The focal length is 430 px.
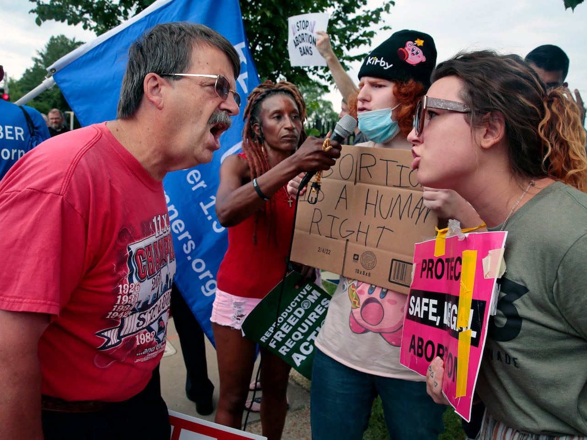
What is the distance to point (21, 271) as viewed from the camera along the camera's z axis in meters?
1.04

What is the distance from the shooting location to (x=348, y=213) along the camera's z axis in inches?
79.5

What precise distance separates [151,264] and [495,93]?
1.21 m

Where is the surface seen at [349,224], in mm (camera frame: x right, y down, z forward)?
(263, 21, 2002)

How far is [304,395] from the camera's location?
3.65 m

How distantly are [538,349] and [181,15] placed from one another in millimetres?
3524

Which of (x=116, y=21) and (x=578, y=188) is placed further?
(x=116, y=21)

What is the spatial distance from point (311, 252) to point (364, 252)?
0.32 m

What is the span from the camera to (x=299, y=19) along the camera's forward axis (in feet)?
13.7

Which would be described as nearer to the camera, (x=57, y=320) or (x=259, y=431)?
(x=57, y=320)

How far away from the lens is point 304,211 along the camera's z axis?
222cm

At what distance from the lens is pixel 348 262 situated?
6.43 ft

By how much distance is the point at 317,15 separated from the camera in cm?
399

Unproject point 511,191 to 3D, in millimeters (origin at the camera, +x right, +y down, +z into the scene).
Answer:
(672, -88, 1331)

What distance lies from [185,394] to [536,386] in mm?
3051

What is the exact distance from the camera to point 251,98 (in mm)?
2830

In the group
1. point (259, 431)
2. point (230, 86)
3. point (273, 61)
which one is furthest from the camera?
point (273, 61)

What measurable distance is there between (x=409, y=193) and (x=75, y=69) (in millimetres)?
3014

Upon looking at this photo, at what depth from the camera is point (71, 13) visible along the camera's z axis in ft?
24.8

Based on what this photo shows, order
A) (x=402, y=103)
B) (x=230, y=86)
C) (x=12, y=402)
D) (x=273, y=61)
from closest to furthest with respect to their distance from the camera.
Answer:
(x=12, y=402) → (x=230, y=86) → (x=402, y=103) → (x=273, y=61)

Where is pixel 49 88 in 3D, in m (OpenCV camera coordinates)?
(-2.17, -1.17, 3.80)

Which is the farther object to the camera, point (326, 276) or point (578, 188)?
point (326, 276)

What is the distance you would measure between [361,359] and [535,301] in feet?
2.82
